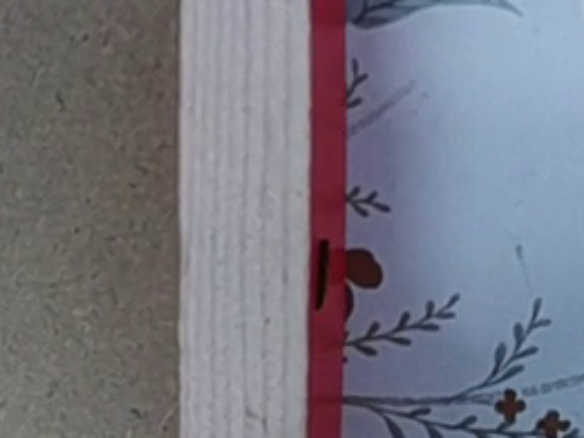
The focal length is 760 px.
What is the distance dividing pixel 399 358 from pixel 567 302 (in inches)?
0.92

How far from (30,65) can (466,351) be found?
73 millimetres

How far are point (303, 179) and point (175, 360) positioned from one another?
34 millimetres

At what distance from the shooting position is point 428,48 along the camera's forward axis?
98 mm

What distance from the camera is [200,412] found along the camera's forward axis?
87 millimetres

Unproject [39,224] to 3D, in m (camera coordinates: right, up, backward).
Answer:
(-0.037, -0.001, -0.107)

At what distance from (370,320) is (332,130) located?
2.6 centimetres

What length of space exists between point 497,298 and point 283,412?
0.032m

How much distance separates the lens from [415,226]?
0.100m

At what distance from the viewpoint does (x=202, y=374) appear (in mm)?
87

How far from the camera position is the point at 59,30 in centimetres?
10.4

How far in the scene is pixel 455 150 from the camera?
98 millimetres

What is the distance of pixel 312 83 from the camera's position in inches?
3.48

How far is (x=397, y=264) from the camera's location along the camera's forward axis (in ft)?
0.331

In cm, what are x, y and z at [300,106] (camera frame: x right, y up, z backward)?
(0.1, 1.3, -8.6)

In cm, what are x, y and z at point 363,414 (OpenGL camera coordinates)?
(1.0, -2.7, -10.2)

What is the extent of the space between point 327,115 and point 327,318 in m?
0.025

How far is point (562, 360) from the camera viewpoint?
9.5cm
